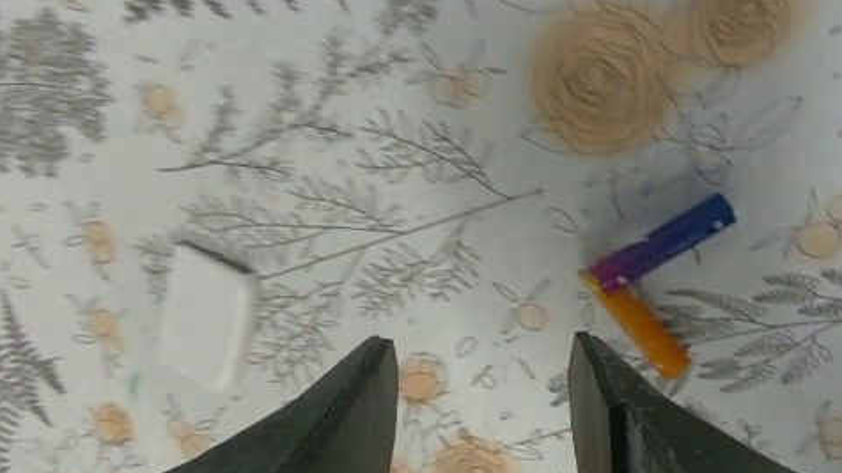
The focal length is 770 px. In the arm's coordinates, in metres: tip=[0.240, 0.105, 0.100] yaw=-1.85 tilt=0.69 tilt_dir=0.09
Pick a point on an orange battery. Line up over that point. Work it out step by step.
Orange battery: pixel (663, 349)
Where the gripper would land: (573, 246)
Offset right in the image ≈ 0.029 m
Offset up in the image ≈ -0.029 m
Image right, in the arm's axes = (cos(yaw), sin(yaw)) = (cos(-1.85), sin(-1.85)) = (-0.276, -0.961)
Image up, in the arm's axes = (-sin(yaw), cos(yaw)) = (0.961, -0.276)
Move = offset right × image right + offset up × image up = 0.029 × (-0.276, -0.961) + (-0.029) × (0.961, -0.276) = (-0.036, -0.020) m
New position = tip + move = (0.240, 0.105) + (-0.036, -0.020) = (0.204, 0.085) m
Length of the move = √((-0.036)² + (-0.020)²) = 0.041 m
Lined up before moving (within 0.02 m)? 0.041 ≥ 0.02, so no
